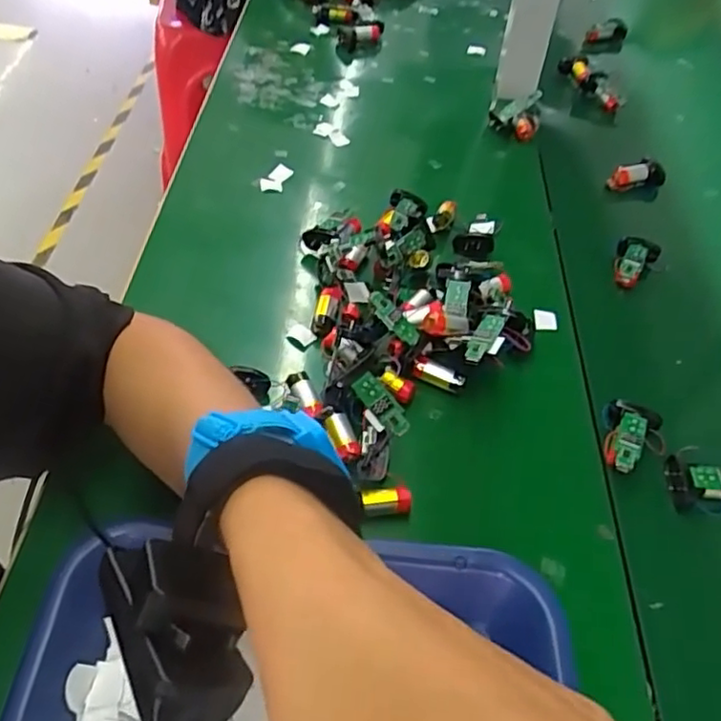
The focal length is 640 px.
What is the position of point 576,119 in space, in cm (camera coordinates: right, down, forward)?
(24.8, -27.7, 73.2)

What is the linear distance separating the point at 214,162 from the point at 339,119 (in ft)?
0.476

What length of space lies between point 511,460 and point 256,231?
0.894 feet

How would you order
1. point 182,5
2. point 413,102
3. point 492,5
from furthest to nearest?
point 182,5 > point 492,5 > point 413,102

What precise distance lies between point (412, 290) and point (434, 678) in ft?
1.202

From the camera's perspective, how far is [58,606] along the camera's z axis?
11.66 inches

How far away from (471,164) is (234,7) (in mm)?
812

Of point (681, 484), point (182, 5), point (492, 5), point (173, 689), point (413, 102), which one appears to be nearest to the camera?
point (173, 689)

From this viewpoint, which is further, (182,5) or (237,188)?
(182,5)

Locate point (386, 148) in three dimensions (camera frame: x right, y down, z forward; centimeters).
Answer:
(2.6, -21.2, 63.3)

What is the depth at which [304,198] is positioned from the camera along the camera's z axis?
1.837ft

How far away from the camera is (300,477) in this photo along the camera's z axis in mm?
210

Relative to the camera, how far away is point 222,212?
546mm

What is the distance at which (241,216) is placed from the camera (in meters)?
0.543

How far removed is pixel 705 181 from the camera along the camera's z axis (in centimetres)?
63.2

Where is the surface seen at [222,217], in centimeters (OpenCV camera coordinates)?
(-11.9, -12.3, 54.1)

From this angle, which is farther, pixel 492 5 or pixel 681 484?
pixel 492 5

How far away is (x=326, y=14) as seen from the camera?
76.3 cm

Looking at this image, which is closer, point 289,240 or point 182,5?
point 289,240

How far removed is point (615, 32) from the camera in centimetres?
79.6

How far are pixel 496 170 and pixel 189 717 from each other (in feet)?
1.835

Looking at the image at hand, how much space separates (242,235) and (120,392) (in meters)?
0.251

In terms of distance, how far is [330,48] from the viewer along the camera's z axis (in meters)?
0.759
